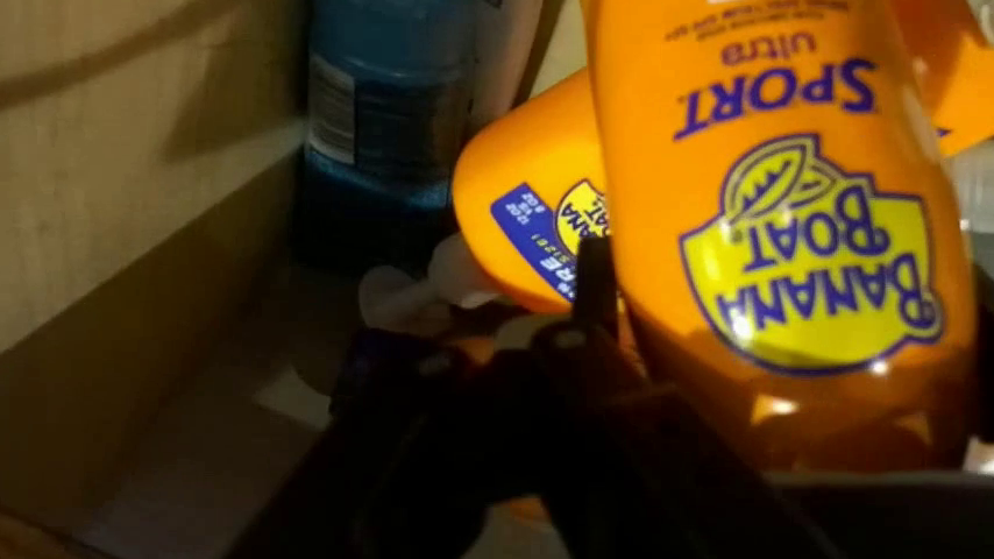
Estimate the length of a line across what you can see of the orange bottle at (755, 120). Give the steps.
Actual size ≈ 5.4 cm
Edge pixels: (601, 141), (917, 99)
Apparent size = √((917 − 601)² + (141 − 99)²) = 319 px
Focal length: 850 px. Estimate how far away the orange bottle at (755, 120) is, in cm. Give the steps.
Distance from the camera = focal length × actual size / apparent size = 850 × 5.4 / 319 = 14.4 cm
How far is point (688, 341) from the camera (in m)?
0.133
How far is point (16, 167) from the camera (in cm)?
14.9
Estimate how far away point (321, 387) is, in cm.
29.7
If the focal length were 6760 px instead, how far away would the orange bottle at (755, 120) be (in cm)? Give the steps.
Distance from the camera = focal length × actual size / apparent size = 6760 × 5.4 / 319 = 114.4 cm
